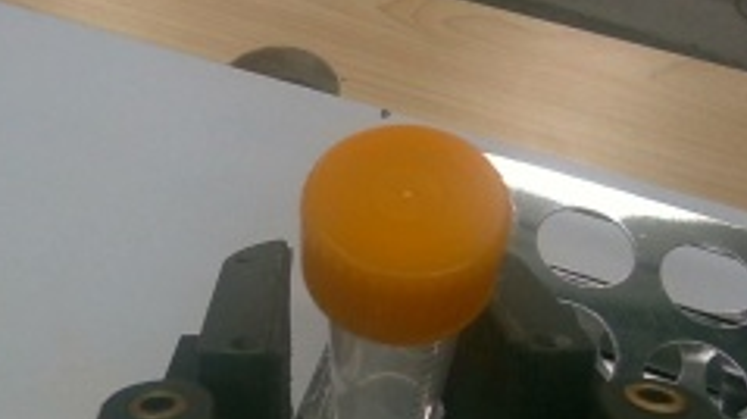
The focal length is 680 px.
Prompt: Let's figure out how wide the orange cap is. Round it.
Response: 0.02 m.

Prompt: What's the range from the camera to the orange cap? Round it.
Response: 0.06 m.

